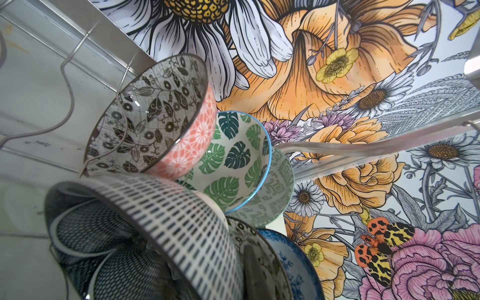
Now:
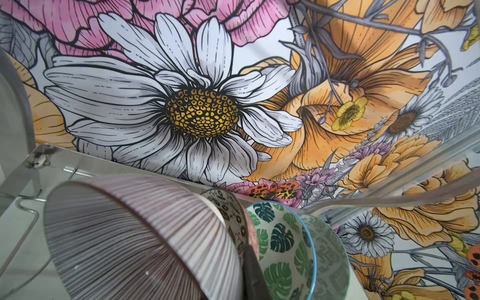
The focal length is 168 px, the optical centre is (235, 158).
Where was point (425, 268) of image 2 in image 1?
[336, 229]
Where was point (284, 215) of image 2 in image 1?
[249, 129]
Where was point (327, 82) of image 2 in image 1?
[334, 7]
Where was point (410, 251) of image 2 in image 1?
[330, 215]
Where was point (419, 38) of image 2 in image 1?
[429, 0]
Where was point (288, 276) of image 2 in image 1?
[235, 188]
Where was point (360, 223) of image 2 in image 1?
[301, 189]
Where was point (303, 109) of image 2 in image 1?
[300, 34]
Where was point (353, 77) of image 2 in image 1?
[359, 15]
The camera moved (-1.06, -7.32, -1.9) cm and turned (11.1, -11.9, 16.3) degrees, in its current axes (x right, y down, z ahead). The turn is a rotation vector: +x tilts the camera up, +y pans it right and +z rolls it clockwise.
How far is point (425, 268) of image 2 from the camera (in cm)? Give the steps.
In image 1: (336, 229)
Lens distortion: small, but non-square pixels can throw off triangulation
Depth by eye: about 41.1 cm
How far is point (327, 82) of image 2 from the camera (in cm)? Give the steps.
In image 1: (334, 7)
Lens distortion: small, but non-square pixels can throw off triangulation
Depth by eye: about 24.9 cm
